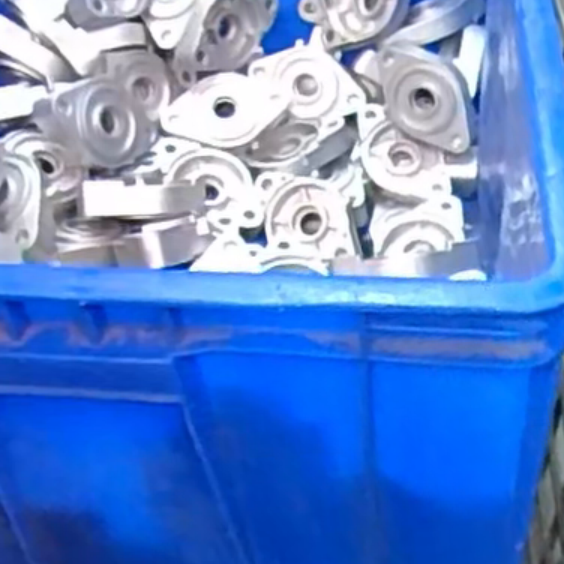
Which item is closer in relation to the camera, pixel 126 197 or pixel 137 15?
pixel 126 197

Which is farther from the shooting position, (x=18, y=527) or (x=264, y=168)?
(x=264, y=168)

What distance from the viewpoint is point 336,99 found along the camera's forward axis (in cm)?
78.3

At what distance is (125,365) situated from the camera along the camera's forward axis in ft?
1.251

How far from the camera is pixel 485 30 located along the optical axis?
772 mm

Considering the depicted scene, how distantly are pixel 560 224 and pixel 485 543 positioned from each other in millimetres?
178

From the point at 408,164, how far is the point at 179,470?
39.7 centimetres

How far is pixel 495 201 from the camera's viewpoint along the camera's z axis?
0.742 m

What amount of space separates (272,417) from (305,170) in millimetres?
354

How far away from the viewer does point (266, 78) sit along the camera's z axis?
79.1cm

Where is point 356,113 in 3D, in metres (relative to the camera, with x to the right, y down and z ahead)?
(0.062, -0.140, 0.782)

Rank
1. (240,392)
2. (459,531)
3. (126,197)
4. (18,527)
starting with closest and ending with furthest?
(240,392) → (459,531) → (18,527) → (126,197)

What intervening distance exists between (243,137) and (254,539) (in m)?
0.351

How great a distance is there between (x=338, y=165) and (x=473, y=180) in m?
0.110

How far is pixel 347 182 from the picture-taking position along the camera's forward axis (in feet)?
2.469

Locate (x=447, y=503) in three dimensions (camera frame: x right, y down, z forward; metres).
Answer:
(0.076, 0.101, 0.441)

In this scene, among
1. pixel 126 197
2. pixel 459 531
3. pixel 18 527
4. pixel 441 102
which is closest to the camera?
pixel 459 531

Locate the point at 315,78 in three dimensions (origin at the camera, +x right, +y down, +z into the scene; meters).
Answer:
(0.028, -0.169, 0.783)

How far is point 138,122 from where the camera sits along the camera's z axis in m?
0.730

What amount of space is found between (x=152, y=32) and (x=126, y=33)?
2.6cm

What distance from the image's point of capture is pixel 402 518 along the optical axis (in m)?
0.458

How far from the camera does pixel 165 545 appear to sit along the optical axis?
0.515 metres
